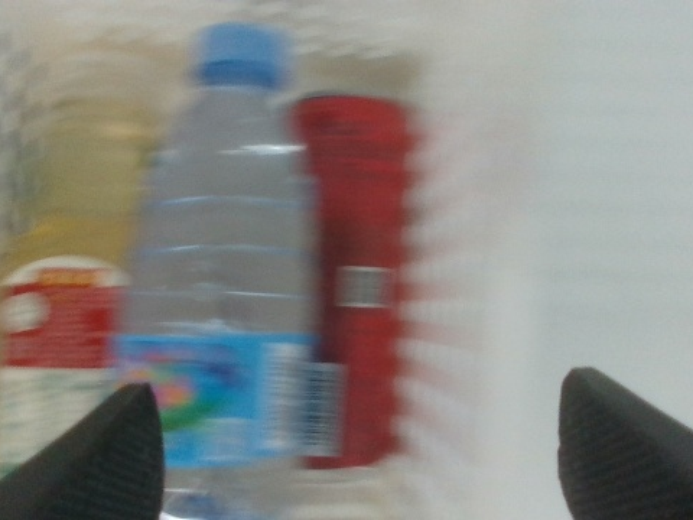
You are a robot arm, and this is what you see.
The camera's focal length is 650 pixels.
Operator: Compute the lateral displacement of the pale yellow bottle at (64, 275) from the center of the fingertips.
Robot: Left by 4.0 inches.
Operator: aligned with the red soda can at (358, 275) within 0.55 inches? (yes/no)
Robot: No.
Operator: How far does the hand have to reach forward to get level with the pale yellow bottle at (64, 275)?
Robot: About 4.4 inches.
Operator: Compute the distance along the gripper's forward axis from the finger tips to the red soda can at (358, 275).
Robot: About 5.9 inches.
